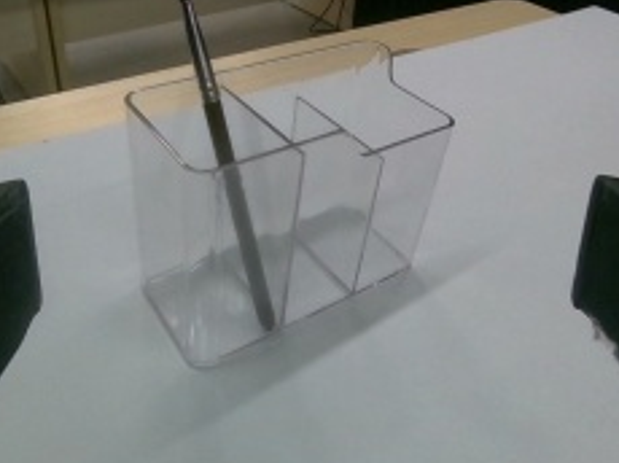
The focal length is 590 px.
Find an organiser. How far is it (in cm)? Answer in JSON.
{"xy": [340, 138], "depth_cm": 20.8}
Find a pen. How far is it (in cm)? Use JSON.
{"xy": [205, 79], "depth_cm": 23.2}
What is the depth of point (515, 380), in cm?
24.4
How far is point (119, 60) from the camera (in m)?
1.860
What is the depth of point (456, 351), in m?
0.255
